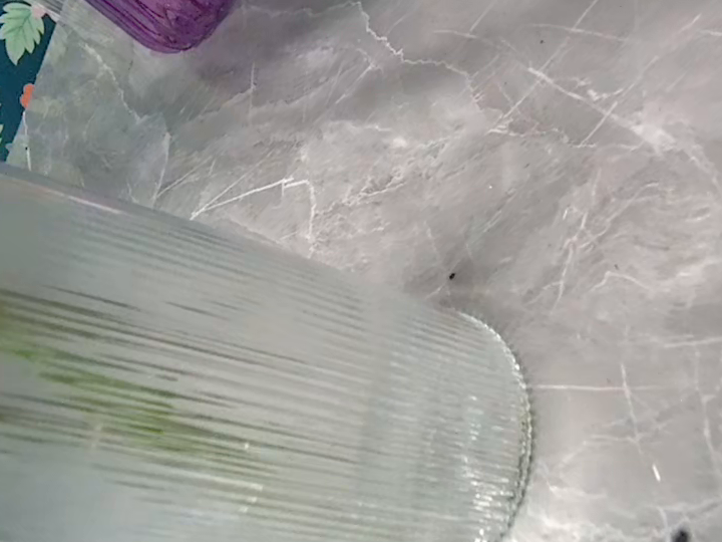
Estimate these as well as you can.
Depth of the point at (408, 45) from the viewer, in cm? 33.2 cm
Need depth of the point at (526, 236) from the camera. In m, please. 0.243 m
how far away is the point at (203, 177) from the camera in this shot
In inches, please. 17.7 in
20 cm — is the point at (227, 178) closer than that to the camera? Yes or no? No
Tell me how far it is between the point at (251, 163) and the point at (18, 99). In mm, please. 621 mm
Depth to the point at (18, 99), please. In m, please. 0.900 m
